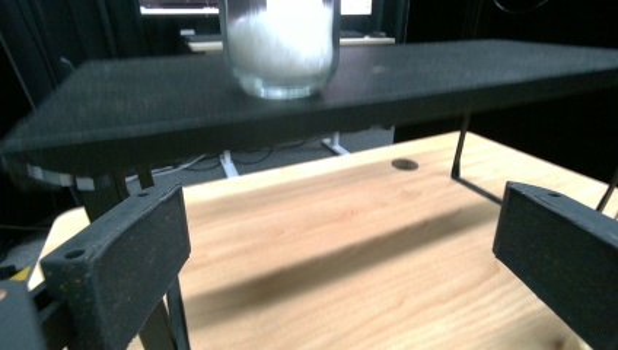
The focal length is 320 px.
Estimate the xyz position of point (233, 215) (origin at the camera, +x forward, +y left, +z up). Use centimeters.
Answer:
(43.9, 10.4, -5.5)

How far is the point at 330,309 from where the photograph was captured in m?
0.303

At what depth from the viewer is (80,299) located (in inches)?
2.15

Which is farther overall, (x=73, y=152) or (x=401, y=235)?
(x=401, y=235)

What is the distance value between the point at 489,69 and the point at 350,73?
0.353ft

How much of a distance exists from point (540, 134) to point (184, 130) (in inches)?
53.81

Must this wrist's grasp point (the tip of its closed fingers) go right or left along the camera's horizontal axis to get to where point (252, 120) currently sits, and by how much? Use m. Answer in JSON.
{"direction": "left", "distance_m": 0.033}

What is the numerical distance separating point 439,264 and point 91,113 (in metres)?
0.352

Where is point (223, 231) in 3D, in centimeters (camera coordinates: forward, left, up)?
(40.9, 11.1, -7.2)

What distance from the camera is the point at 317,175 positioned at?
54.0cm

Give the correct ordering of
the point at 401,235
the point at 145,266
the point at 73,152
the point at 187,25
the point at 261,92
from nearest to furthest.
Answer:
the point at 145,266
the point at 73,152
the point at 261,92
the point at 401,235
the point at 187,25

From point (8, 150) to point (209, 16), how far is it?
69.52 inches

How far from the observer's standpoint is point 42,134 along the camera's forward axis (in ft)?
0.366

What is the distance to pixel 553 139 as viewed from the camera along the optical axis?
1.115 meters

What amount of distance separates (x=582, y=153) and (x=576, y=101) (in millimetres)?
176

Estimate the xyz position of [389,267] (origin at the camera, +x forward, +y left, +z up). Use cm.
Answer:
(35.4, -9.0, -10.3)

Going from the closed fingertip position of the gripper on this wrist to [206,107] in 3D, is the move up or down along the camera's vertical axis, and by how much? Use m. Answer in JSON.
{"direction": "up", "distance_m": 0.038}

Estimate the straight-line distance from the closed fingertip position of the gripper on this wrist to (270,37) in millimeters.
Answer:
76

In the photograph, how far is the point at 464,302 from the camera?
31.1 centimetres

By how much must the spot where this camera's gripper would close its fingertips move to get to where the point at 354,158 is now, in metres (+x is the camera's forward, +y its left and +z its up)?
(0.491, -0.077, 0.041)

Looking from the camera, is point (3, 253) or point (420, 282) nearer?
point (420, 282)

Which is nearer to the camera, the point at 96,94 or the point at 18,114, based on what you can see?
the point at 96,94

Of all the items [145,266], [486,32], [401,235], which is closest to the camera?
[145,266]

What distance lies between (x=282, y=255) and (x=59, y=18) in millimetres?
1508

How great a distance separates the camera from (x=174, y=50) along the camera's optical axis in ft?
5.891

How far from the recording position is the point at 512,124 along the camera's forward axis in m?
1.229

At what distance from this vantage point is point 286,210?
1.475 feet
